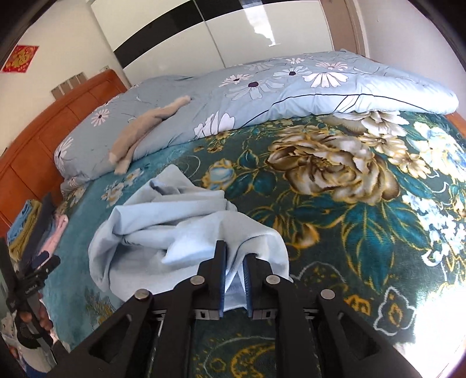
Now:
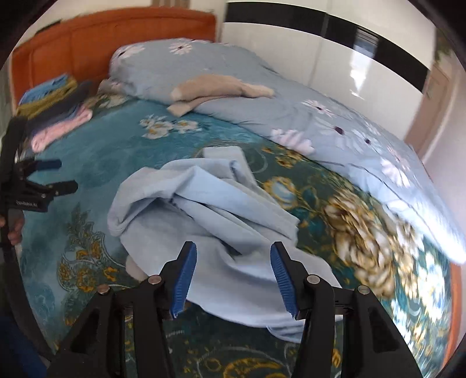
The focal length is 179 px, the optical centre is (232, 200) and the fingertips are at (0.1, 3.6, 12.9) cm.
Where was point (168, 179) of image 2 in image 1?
[102, 227]
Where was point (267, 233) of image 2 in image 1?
[191, 221]
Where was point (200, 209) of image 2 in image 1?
[142, 234]
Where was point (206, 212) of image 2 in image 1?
[148, 234]
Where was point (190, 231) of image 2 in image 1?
[149, 257]
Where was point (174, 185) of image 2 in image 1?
[108, 229]
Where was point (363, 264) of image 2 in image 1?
[338, 183]
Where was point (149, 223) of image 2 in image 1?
[120, 267]
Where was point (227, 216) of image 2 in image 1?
[159, 228]
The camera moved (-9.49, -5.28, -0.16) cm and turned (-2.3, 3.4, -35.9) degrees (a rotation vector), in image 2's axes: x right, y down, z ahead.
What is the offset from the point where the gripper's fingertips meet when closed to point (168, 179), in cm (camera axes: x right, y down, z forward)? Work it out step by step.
Same point in image 1: (102, 227)
Lens distortion: too large to triangulate
Depth: about 17.9 cm
Right of the camera: about -6.7 cm
Down from the camera: about -2.2 cm
From the fingertips = (right, down, depth) - fingertips = (-6.7, -2.2, 17.9) - (0.1, 3.6, 12.9) = (-6.8, -5.8, 5.0) cm
Would closing now pinch that exact spot? no
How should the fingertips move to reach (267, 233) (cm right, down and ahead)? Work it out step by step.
Same point in image 1: (191, 221)
Lens distortion: small
Corrected for the turn = (191, 221) rotated by (2.3, -3.4, 35.9) degrees = (178, 183)
Parallax in x = 178 - 267 = -89 px
Pixels from centre = 178 - 232 = -54 px
Depth = (focal length * move right - pixels from centre * move ahead) / parallax = (179 * (-9.49) - (-54) * (-0.16)) / (-89) = (-1698.71 - 8.64) / (-89) = -1707.35 / (-89) = 19.2 cm
Right of the camera: about 3.8 cm
Down from the camera: about 3.7 cm
From the fingertips = (right, down, depth) - fingertips = (3.8, 3.7, 19.2) - (0.1, 3.6, 12.9) = (3.7, 0.1, 6.3) cm
Would closing now pinch that exact spot? no
